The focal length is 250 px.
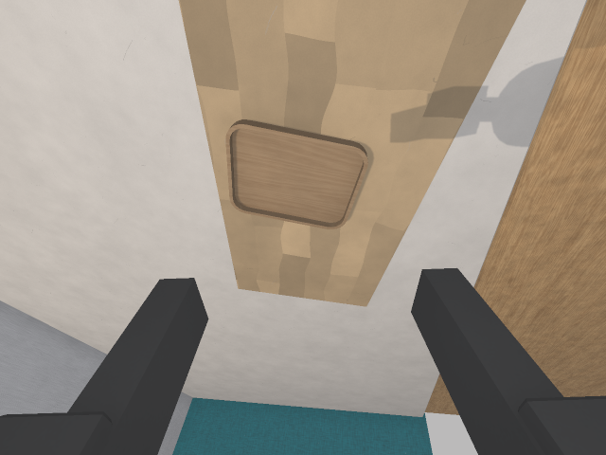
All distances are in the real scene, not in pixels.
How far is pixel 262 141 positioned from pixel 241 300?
0.344 meters

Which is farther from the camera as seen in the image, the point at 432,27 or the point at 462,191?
the point at 462,191

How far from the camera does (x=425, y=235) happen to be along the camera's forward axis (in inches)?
12.47

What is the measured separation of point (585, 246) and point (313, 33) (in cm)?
161.8

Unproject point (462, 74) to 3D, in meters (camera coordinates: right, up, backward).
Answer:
(0.124, 0.118, -0.194)

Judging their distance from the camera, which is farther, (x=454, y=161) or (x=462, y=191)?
(x=462, y=191)

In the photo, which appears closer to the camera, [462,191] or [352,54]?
[352,54]

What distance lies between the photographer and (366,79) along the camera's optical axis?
203mm

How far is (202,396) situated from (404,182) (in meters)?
1.412

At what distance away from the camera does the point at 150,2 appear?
7.31 inches

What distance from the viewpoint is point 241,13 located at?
0.602 feet

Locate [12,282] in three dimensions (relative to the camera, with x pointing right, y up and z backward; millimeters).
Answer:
(-641, -122, -553)

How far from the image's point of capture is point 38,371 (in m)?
0.693

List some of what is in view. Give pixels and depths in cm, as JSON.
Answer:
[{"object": "tray", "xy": [293, 173], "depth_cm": 27.0}]

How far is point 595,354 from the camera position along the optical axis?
1.829 metres

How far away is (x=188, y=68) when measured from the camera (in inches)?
8.42

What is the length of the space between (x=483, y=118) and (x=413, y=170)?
2.67 inches

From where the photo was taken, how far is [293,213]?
31.1 cm
